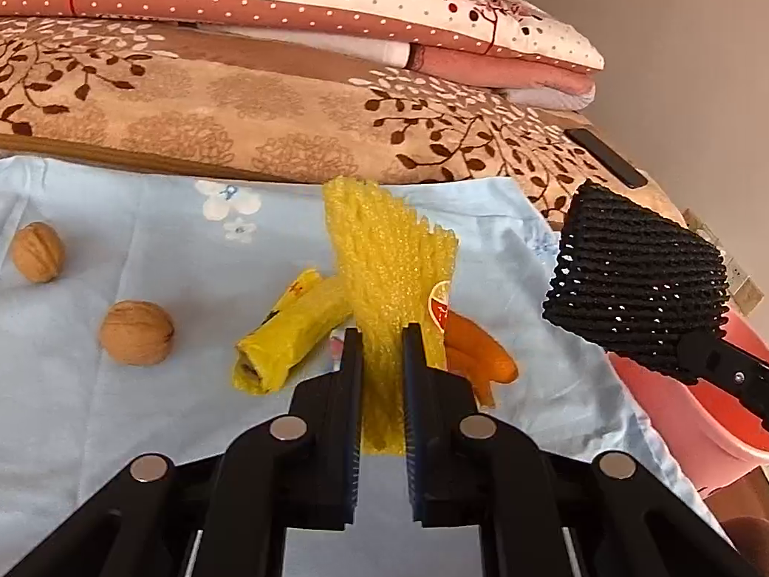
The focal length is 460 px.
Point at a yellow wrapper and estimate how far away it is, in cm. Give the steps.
Pixel: (292, 328)
Endpoints: (270, 313), (310, 353)
Span in pixels = √((310 - 270)² + (353 - 313)²) = 57 px
True span ≈ 2.9 cm
Depth = focal length · true span / span in pixels = 460 · 2.9 / 57 = 23.4 cm
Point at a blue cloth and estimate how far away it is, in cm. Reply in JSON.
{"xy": [11, 402], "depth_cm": 15.0}
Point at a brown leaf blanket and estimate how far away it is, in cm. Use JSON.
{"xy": [203, 106], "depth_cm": 41.0}
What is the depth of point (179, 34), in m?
0.518
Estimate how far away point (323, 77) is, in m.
0.533
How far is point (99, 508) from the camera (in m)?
0.049
